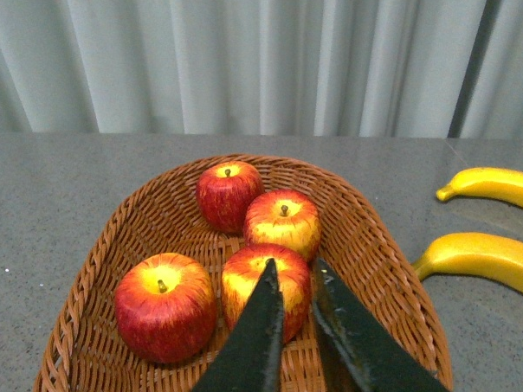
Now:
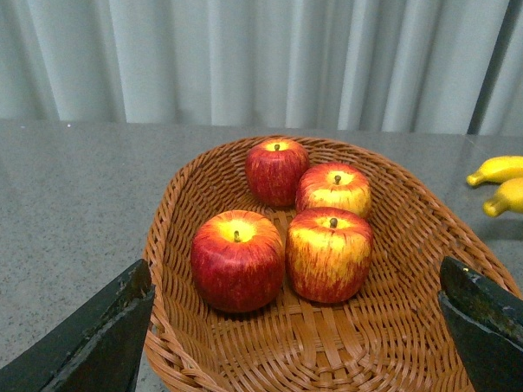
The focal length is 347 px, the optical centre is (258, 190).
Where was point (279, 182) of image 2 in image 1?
[227, 210]
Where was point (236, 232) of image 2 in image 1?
[160, 281]
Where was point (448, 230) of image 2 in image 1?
[391, 270]
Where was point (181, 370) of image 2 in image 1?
out of view
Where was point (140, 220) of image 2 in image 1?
hidden
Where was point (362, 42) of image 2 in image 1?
[334, 46]
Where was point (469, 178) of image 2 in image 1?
[439, 193]
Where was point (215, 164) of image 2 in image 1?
[166, 189]
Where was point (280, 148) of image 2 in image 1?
[231, 173]
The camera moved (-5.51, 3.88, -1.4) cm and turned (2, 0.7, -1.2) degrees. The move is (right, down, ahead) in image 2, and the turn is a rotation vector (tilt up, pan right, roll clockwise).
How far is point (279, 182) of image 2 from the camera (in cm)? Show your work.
Match in image 1: (227, 210)
Lens distortion: small
Without the rotation = (227, 210) rotated by (-2, -0.7, 1.2) degrees = (222, 222)
Parallax in x = 222 - 279 = -57 px
Pixels from centre = 222 - 258 = -36 px
Depth = (focal length · move right - pixels from centre · move ahead) / parallax = (347 · (-5.51) - (-36) · (-1.4)) / (-57) = (-1911.97 - 50.4) / (-57) = -1962.37 / (-57) = 34.4 cm
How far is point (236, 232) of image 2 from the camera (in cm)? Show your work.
Match in image 1: (160, 281)
Lens distortion: small
Without the rotation = (160, 281) rotated by (-2, -0.7, 1.2) degrees = (152, 292)
Parallax in x = 152 - 236 = -84 px
Pixels from centre = 152 - 258 = -106 px
Depth = (focal length · move right - pixels from centre · move ahead) / parallax = (347 · (-5.51) - (-106) · (-1.4)) / (-84) = (-1911.97 - 148.4) / (-84) = -2060.37 / (-84) = 24.5 cm
